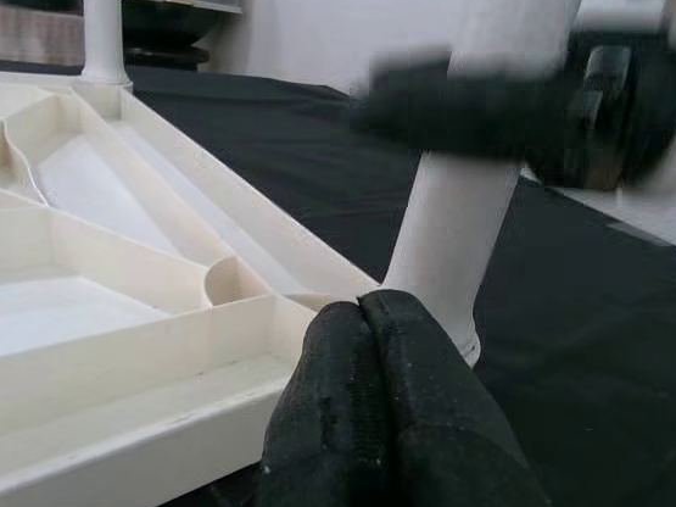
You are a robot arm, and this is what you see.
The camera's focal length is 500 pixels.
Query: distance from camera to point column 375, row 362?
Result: 7.3 centimeters
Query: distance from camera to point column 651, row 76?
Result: 14.0 centimeters
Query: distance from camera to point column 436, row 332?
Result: 7.8 centimeters
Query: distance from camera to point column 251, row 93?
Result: 80.4 centimeters
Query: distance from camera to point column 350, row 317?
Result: 8.5 centimeters
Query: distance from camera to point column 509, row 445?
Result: 6.0 centimeters
